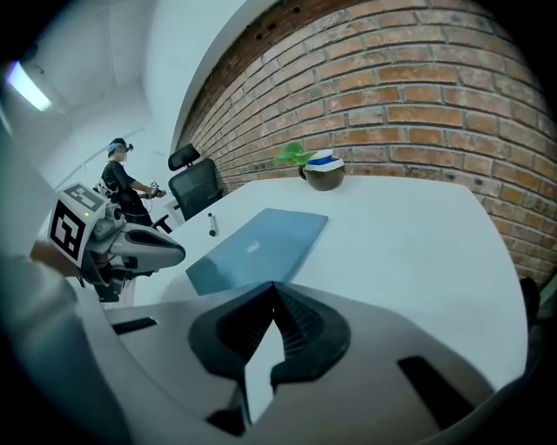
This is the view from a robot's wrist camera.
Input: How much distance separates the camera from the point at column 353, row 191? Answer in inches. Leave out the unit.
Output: 10.5
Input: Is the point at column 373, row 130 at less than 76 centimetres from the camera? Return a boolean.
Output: True
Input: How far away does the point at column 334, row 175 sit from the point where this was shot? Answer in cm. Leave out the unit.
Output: 27.9
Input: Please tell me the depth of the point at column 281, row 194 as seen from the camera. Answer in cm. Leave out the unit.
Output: 38.1
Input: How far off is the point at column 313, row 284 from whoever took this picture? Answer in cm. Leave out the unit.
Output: 13.4
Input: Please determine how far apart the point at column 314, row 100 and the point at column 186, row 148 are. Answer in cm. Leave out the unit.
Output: 121.8
